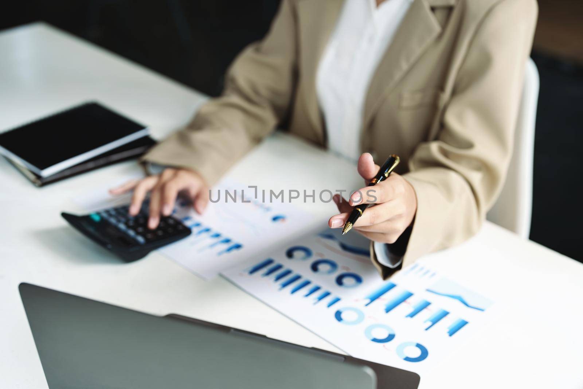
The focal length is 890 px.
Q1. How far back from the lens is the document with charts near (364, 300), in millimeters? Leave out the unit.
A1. 903

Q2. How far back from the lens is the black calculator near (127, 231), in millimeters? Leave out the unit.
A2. 974

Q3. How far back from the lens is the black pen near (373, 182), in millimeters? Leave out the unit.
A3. 840

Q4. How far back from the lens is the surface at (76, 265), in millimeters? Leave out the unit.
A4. 944

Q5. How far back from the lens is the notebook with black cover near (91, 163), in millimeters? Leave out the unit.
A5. 1112

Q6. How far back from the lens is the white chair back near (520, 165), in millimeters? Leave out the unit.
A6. 1066

